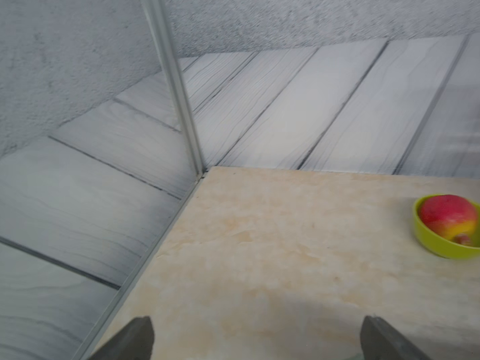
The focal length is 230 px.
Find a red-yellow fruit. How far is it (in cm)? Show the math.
Location: (447, 213)
Edges: (441, 236), (455, 195)
Size in the image = sqrt((455 - 441)^2 + (236 - 195)^2) = 43 px
Real size: about 6.3 cm
Depth = focal length * real size / size in the image = 230 * 6.3 / 43 = 33.7 cm
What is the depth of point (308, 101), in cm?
45.8
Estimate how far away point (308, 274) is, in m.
0.34
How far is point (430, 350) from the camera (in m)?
0.26
